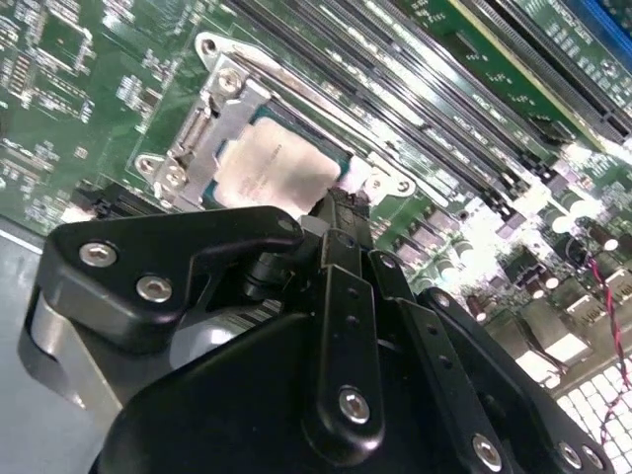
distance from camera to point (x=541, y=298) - 20 centimeters
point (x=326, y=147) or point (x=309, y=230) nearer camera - point (x=309, y=230)
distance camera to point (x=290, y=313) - 9 centimeters
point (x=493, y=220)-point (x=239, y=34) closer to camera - point (x=239, y=34)
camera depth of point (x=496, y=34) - 14 centimeters
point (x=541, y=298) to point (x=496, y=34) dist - 13 centimeters
